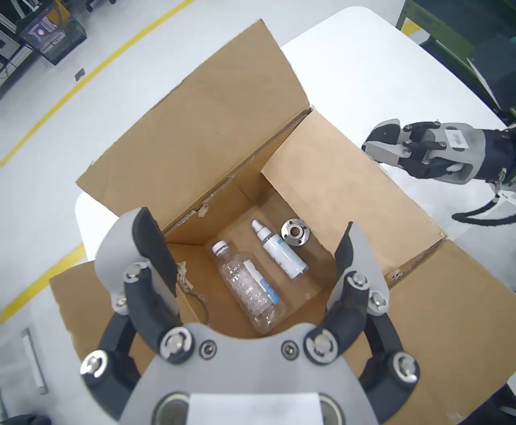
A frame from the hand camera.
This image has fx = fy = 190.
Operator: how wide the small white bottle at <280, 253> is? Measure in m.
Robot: 0.038
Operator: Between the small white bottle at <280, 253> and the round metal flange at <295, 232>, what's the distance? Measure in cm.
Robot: 5.4
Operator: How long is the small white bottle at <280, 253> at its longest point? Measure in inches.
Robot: 5.4
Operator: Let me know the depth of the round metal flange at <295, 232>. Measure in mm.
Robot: 382
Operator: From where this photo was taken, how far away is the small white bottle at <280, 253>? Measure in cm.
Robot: 36.2
